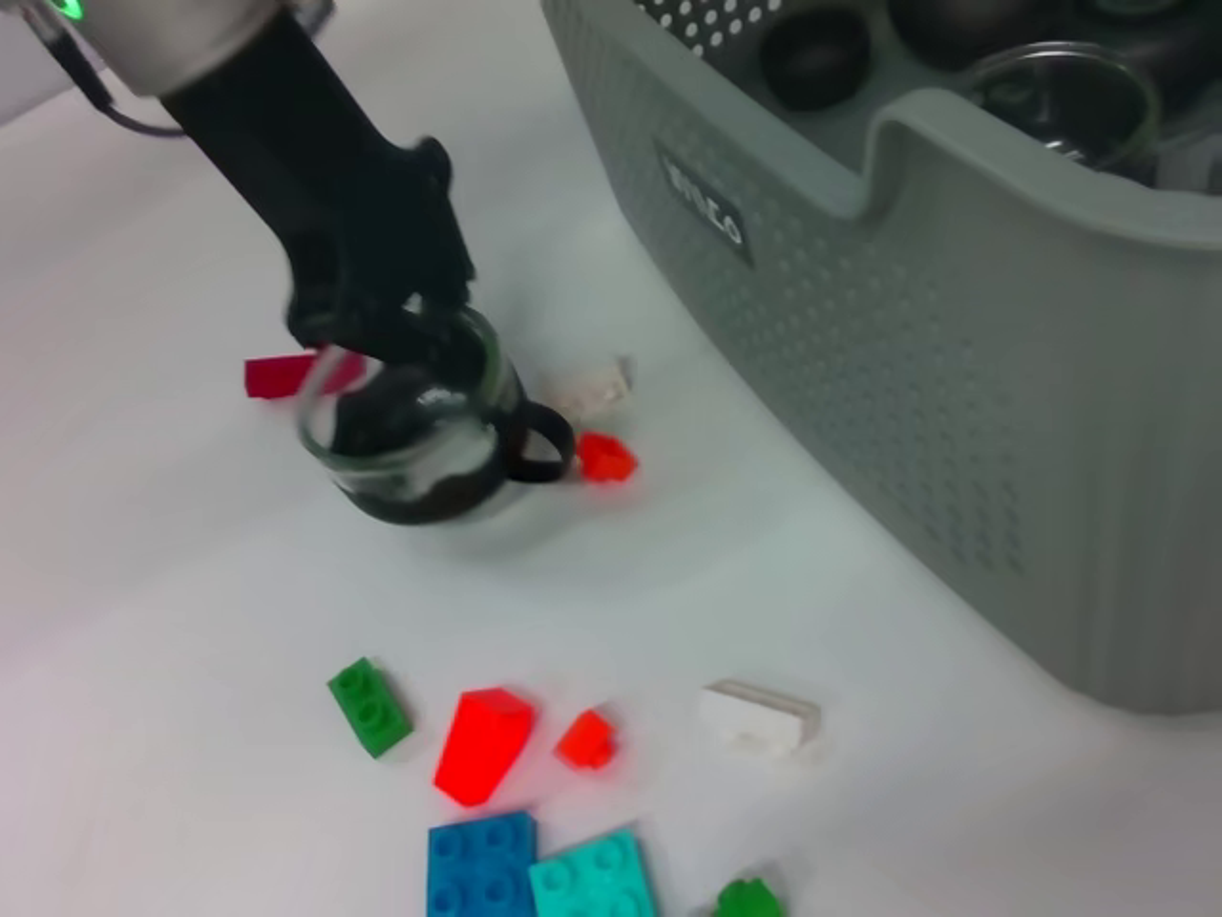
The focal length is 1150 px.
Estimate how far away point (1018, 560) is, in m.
0.29
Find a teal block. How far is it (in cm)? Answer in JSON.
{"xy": [596, 879], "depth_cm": 32.7}
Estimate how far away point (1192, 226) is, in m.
0.17
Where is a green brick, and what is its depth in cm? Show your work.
Position in the image: (371, 707)
Opposite edges: (350, 719), (391, 694)
Size in pixels = √((391 - 350)² + (719 - 694)²) = 48 px
Physical size ≈ 1.5 cm
Depth = focal length · physical size / size in pixels = 1150 · 1.5 / 48 = 35.9 cm
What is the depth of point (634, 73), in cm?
33.5
